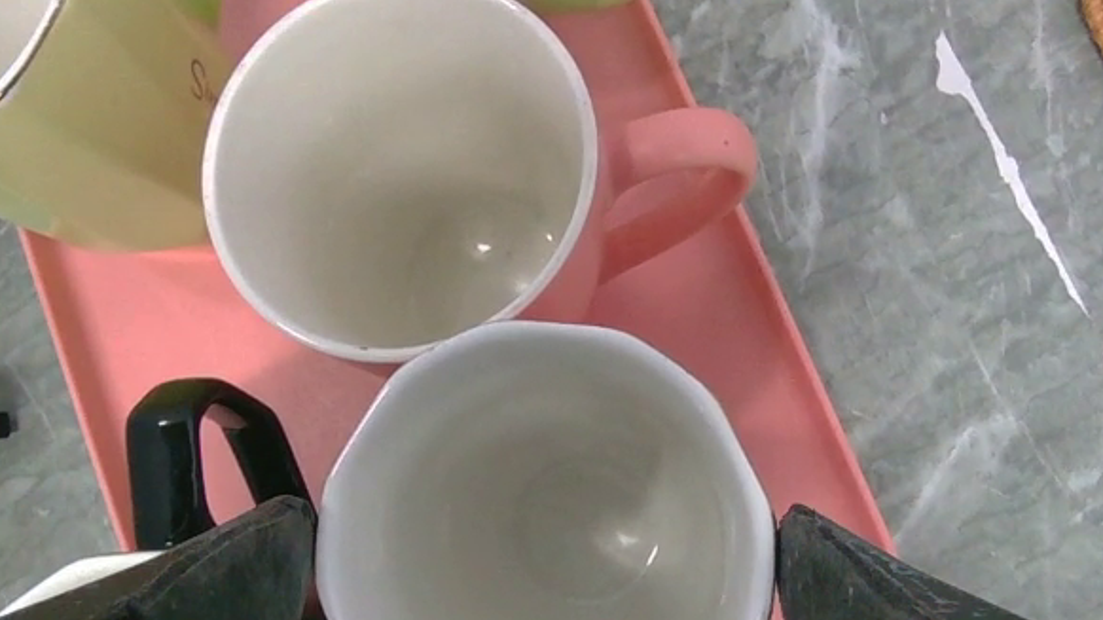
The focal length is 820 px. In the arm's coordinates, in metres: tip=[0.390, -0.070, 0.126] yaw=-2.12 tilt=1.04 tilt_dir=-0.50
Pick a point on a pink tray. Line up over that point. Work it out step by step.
Pink tray: pixel (152, 323)
Spot straight below the gripper: (570, 522)
Gap right in the picture ≈ -0.145 m
Gap up in the picture ≈ 0.066 m
Picture right, in the arm's axes = (cos(yaw), sin(yaw)) = (cos(-2.12), sin(-2.12)) = (-0.522, -0.853)
Picture up, in the arm's axes = (-sin(yaw), cos(yaw)) = (0.853, -0.522)
Move = gap right × picture right + gap up × picture up = -0.145 × (-0.522, -0.853) + 0.066 × (0.853, -0.522) = (0.132, 0.089) m
New position = tip + move = (0.390, -0.070) + (0.132, 0.089) = (0.522, 0.019) m
Length of the move = √(0.132² + 0.089²) = 0.159 m
Lined up before moving (within 0.02 m)? 0.159 ≥ 0.02, so no
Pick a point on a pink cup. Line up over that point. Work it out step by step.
Pink cup: pixel (421, 177)
Spot straight below the gripper: (570, 522)
Gap right in the picture ≈ -0.042 m
Gap up in the picture ≈ 0.096 m
Picture right, in the arm's axes = (cos(yaw), sin(yaw)) = (cos(-2.12), sin(-2.12)) = (-0.522, -0.853)
Picture up, in the arm's axes = (-sin(yaw), cos(yaw)) = (0.853, -0.522)
Move = gap right × picture right + gap up × picture up = -0.042 × (-0.522, -0.853) + 0.096 × (0.853, -0.522) = (0.104, -0.014) m
New position = tip + move = (0.390, -0.070) + (0.104, -0.014) = (0.494, -0.084) m
Length of the move = √(0.104² + (-0.014)²) = 0.105 m
Lined up before moving (within 0.02 m)? 0.105 ≥ 0.02, so no
